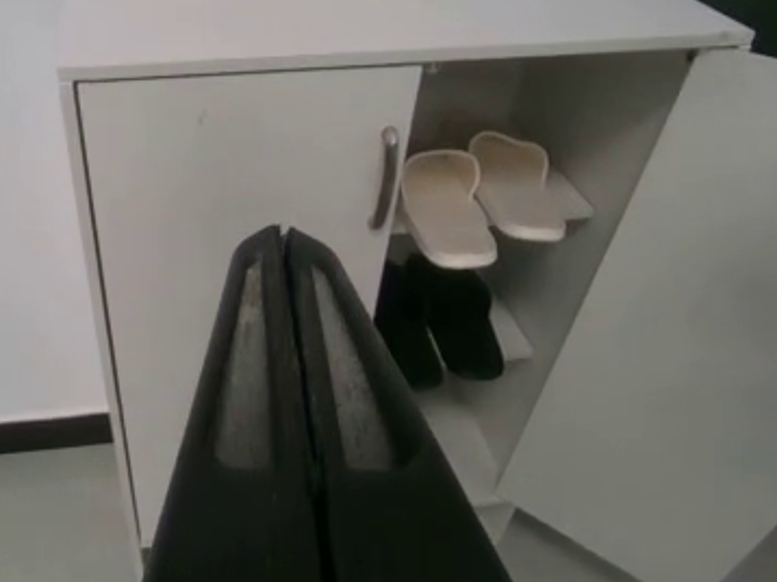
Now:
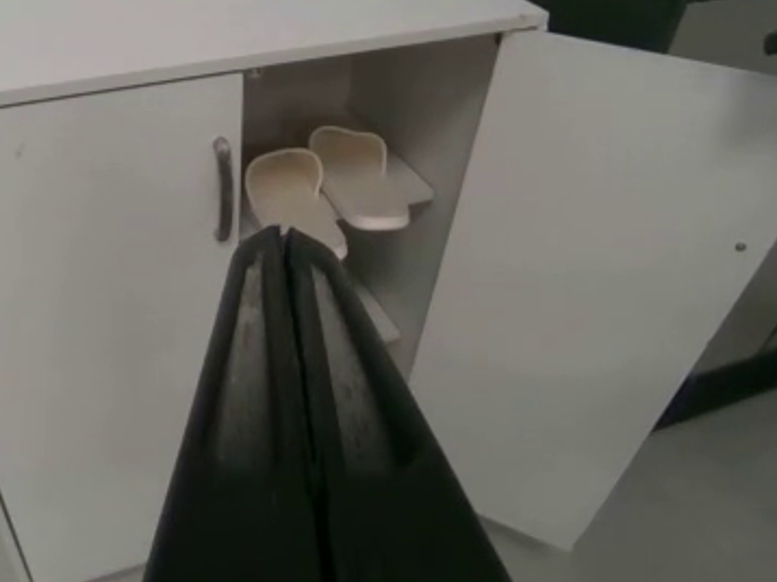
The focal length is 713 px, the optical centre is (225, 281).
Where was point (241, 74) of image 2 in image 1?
[421, 67]
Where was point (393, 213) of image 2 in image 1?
[549, 226]
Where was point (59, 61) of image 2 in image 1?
[250, 39]
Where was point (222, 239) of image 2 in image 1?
[374, 228]
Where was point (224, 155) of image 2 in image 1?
[391, 145]
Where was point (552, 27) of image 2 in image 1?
[756, 47]
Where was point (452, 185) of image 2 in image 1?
[616, 204]
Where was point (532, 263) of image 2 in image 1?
[694, 295]
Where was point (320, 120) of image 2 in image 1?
[482, 125]
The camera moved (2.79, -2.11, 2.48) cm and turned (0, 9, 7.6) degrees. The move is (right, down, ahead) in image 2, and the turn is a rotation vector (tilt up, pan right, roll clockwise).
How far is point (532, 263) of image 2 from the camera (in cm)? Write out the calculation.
In image 1: (694, 295)
Lens distortion: small
Without the rotation = (694, 295) rotated by (0, -9, -7.6) degrees = (546, 244)
Shift in y = 244 - 263 = -19 px
Pixels from centre = 244 - 281 = -37 px
Depth = (focal length × move down - pixels from centre × move ahead) / shift = (713 × (-2.11) - (-37) × 2.48) / (-19) = (-1504.43 - (-91.76)) / (-19) = -1412.67 / (-19) = 74.4 cm
